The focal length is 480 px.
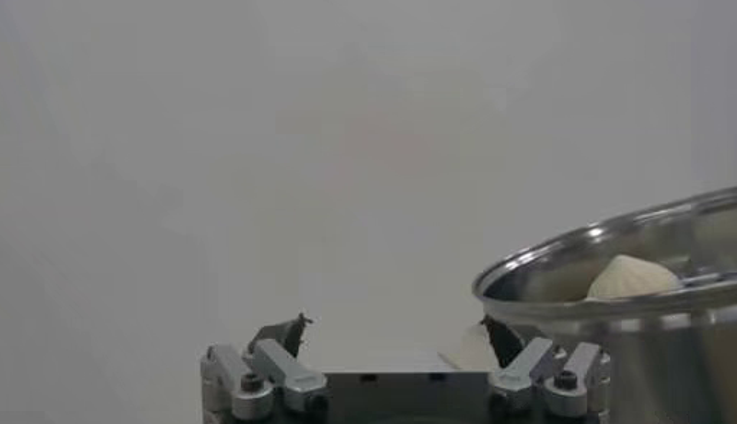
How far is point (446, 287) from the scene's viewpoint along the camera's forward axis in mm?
680

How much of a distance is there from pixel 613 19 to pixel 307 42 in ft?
1.49

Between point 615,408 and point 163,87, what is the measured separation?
642mm

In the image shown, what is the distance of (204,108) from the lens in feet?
2.15

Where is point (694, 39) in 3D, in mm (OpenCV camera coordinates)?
(490, -259, 708)

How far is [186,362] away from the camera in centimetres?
65.0

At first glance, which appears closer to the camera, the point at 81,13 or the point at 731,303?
the point at 731,303

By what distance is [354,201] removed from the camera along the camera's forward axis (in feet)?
2.21

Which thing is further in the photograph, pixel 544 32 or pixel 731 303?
pixel 544 32

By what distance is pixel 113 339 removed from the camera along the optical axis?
2.105 ft

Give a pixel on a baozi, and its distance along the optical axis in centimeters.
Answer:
(630, 280), 38.0 centimeters

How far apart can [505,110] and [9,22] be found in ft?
2.27

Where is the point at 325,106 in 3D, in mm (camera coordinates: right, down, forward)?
(-61, -149, 671)

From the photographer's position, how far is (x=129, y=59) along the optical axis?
64.9cm

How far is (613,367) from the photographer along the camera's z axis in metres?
0.23

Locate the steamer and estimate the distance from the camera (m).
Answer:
(685, 367), 0.206 m

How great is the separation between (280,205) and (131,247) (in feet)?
0.69

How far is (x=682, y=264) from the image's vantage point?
0.42 m
